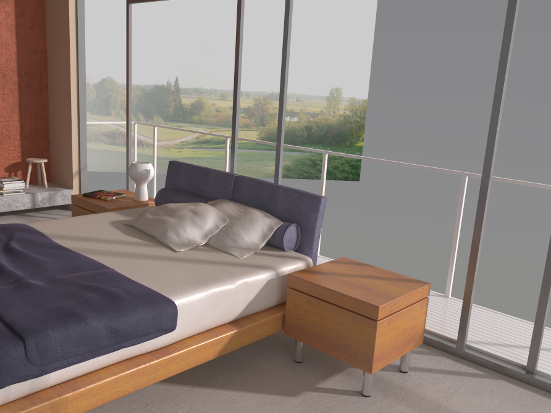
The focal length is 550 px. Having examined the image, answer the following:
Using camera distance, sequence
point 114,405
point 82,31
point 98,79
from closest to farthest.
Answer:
point 114,405 → point 82,31 → point 98,79

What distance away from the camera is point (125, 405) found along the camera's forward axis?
2776mm

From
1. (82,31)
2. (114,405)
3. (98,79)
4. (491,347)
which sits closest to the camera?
(114,405)

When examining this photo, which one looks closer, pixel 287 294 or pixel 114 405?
pixel 114 405

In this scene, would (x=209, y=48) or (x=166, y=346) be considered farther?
(x=209, y=48)

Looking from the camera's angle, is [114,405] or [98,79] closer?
[114,405]

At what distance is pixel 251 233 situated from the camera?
3.62 meters

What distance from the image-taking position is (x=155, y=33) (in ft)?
73.0

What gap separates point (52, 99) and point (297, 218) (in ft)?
14.3

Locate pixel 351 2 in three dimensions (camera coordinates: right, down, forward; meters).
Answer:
(3.18, -8.50, 23.04)

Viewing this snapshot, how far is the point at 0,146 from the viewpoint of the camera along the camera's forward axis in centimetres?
645

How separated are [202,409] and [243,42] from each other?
21510mm

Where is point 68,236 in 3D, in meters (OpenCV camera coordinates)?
(-1.40, 0.20, 3.66)

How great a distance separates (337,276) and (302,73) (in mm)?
21075

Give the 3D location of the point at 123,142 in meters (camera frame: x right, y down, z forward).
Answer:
(-6.43, -2.71, 23.03)

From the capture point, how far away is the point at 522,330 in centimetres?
385

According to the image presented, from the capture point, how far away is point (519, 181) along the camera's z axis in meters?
3.92

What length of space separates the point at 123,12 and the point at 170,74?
2.97 meters

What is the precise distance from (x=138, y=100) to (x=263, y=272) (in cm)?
2086

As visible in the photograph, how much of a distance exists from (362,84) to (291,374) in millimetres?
21892

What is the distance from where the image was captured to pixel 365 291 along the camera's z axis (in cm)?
302

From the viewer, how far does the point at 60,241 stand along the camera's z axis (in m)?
3.54

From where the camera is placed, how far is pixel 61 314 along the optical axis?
2.40 meters
